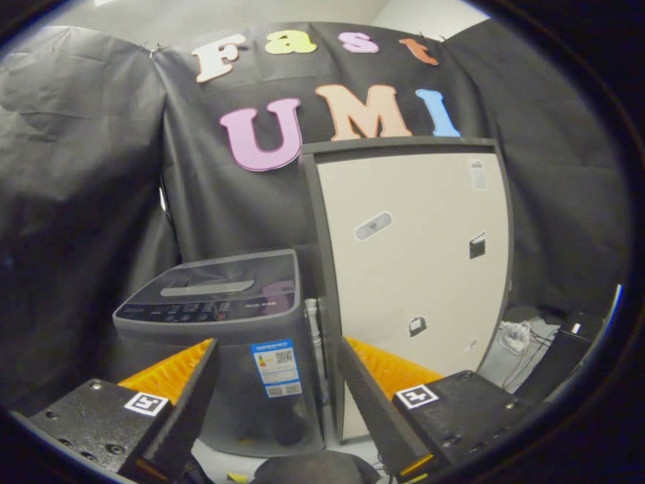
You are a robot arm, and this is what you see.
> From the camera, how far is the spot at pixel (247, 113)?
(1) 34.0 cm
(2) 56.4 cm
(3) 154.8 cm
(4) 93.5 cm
2
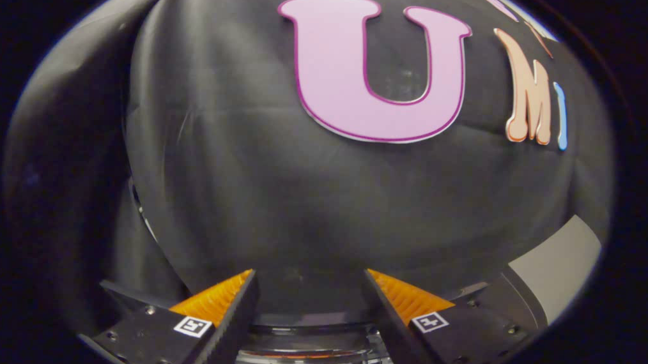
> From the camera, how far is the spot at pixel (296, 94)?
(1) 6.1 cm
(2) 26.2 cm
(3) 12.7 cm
2
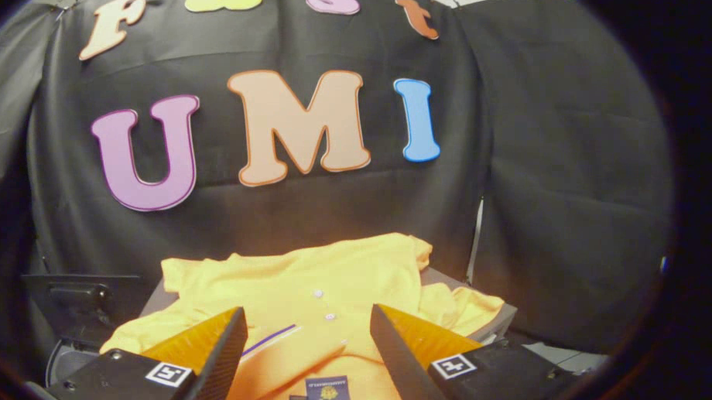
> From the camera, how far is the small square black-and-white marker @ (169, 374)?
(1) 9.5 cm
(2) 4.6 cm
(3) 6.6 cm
2
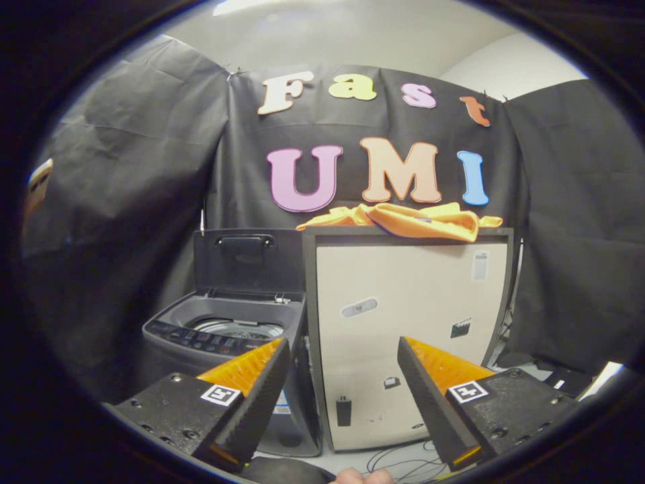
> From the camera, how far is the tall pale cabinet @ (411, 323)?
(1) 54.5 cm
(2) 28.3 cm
2
